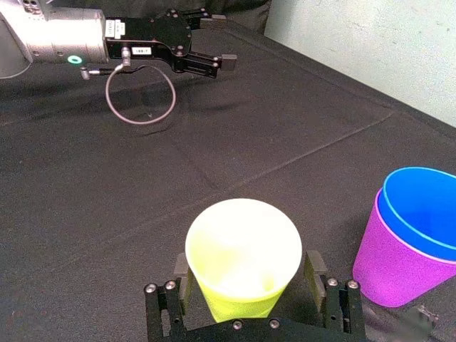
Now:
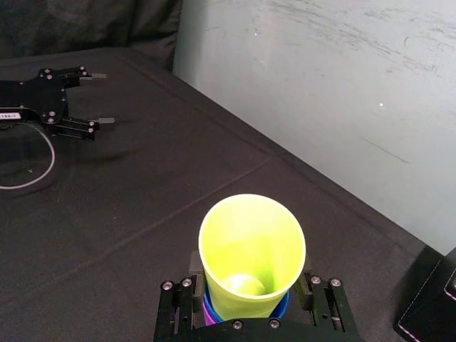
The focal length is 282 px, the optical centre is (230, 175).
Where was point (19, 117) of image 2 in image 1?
[150, 52]
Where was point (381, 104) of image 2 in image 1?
out of view
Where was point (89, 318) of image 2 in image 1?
hidden
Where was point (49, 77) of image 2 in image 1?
[175, 16]
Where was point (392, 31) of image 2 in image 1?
out of view
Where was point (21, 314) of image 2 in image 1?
[157, 233]
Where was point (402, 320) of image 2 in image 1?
out of view
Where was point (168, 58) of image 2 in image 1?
[259, 29]
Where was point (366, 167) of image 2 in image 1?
out of view
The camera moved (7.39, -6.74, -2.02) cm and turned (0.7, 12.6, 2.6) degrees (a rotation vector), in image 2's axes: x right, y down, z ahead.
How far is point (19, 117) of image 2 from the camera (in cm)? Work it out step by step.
Match in image 1: (150, 52)
Lens distortion: small
Corrected for the turn = (150, 52) rotated by (-0.7, -12.6, -2.6) degrees = (72, 50)
Parallax in y = 50 - 117 = -67 px
Pixels from centre = 50 - 175 = -125 px
Depth = (focal length * move down - pixels from centre * move ahead) / parallax = (282 * (-6.74) - (-125) * (-2.02)) / (-67) = (-1900.68 - 252.5) / (-67) = -2153.18 / (-67) = 32.1 cm
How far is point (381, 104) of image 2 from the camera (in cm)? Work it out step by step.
Match in image 1: out of view, so can't triangulate
Depth: about 60.0 cm
